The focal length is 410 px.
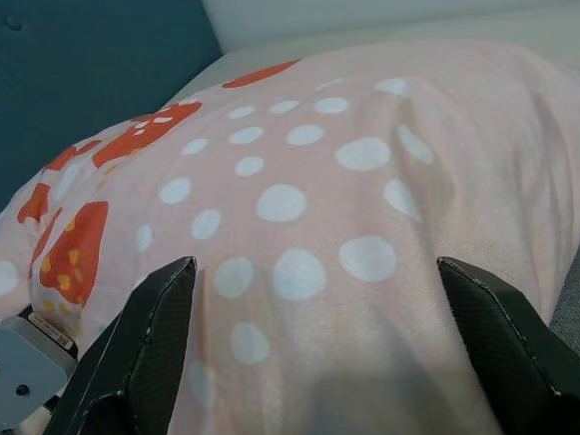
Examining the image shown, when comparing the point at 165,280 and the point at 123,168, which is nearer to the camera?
the point at 165,280

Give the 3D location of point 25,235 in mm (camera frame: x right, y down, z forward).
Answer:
(-162, 11, 243)

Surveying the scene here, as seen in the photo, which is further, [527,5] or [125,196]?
[527,5]

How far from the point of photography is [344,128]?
0.13 m

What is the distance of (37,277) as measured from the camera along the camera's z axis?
0.599ft

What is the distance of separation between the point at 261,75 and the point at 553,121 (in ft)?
0.52

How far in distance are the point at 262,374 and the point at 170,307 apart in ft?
0.10

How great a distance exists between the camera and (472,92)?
0.516 ft

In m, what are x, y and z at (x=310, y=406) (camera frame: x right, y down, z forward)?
(0.005, 0.042, 0.091)

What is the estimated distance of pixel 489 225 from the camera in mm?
123

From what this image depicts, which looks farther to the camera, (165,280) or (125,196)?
(125,196)

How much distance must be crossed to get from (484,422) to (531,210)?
3.45 inches

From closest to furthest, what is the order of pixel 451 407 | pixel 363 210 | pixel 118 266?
pixel 451 407 < pixel 363 210 < pixel 118 266

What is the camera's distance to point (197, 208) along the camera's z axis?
0.427 ft

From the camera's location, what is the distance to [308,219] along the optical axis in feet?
0.36

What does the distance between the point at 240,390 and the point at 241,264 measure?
32 millimetres

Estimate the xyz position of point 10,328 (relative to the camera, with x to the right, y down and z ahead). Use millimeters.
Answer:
(-127, 50, 180)

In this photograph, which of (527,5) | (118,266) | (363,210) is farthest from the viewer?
(527,5)

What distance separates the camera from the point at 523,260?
0.398ft

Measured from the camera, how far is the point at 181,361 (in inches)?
3.74

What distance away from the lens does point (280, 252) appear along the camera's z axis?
10.6 cm

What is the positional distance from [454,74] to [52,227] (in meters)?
0.19

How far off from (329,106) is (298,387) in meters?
0.10
